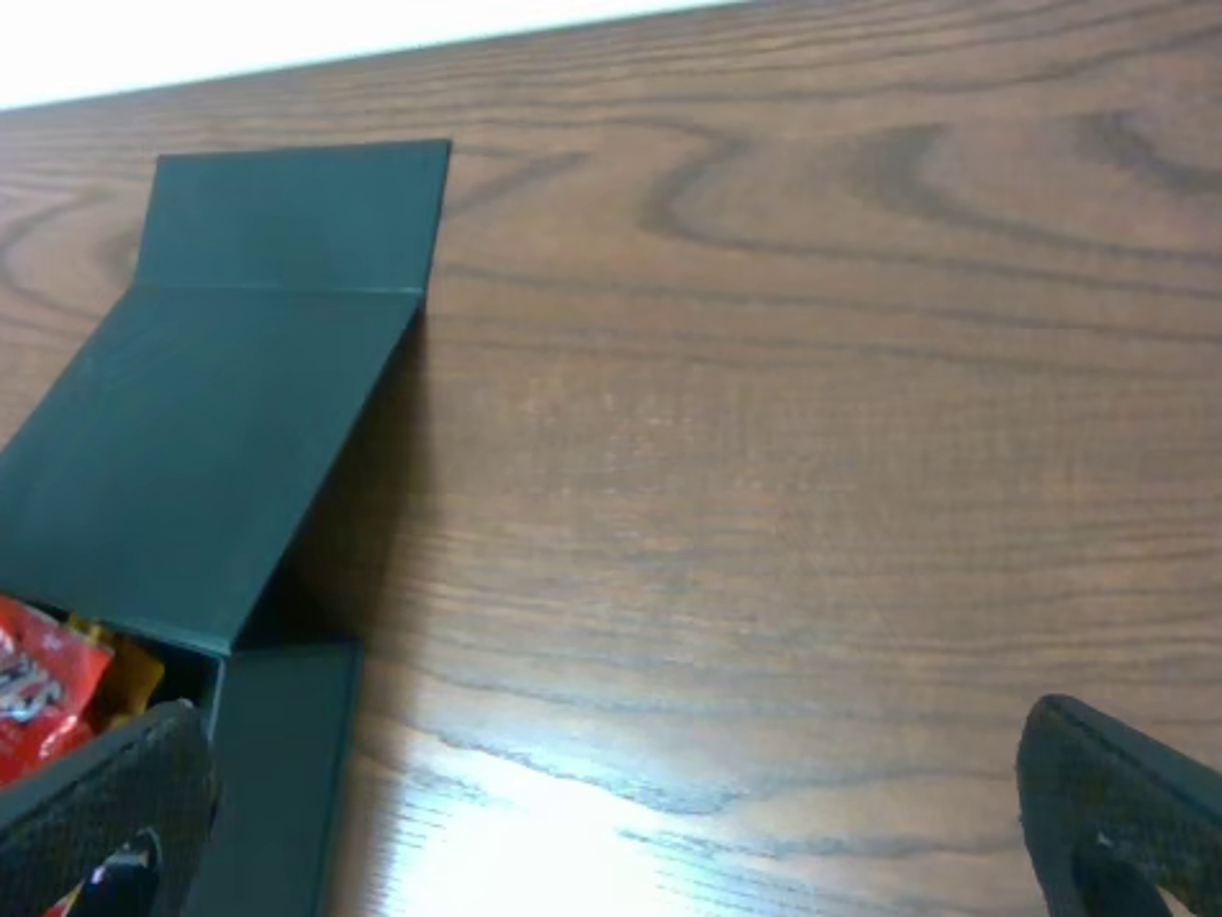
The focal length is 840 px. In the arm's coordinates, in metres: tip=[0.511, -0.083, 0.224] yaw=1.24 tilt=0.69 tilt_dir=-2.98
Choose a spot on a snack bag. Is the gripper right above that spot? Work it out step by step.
Snack bag: pixel (32, 669)
Where the gripper would land: (833, 650)
Error right in the image ≈ -0.336 m
Error up in the image ≈ -0.014 m
Image right, in the arm's axes = (cos(yaw), sin(yaw)) = (cos(1.24), sin(1.24)) = (0.325, 0.946)
Image up, in the arm's axes = (-sin(yaw), cos(yaw)) = (-0.946, 0.325)
Move = error right * image right + error up * image up = -0.336 * (0.325, 0.946) + (-0.014) * (-0.946, 0.325) = (-0.096, -0.322) m
Target = tip + move = (0.511, -0.083) + (-0.096, -0.322) = (0.415, -0.405) m
Distance to move = sqrt((-0.096)^2 + (-0.322)^2) = 0.336 m
Lined up (within 0.02 m)? 0.336 >= 0.02, so no
